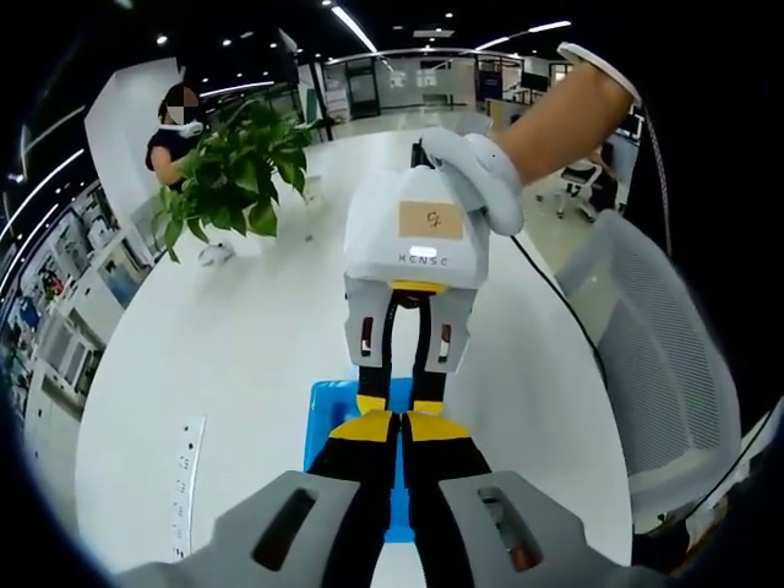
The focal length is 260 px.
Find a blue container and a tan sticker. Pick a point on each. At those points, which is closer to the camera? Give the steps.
Blue container: pixel (333, 398), depth ≈ 28.1 cm
Tan sticker: pixel (423, 219), depth ≈ 9.8 cm
Comparison: 9.8 < 28.1
Answer: tan sticker
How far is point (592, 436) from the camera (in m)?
0.215
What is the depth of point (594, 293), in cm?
33.8
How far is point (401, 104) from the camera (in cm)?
482.6
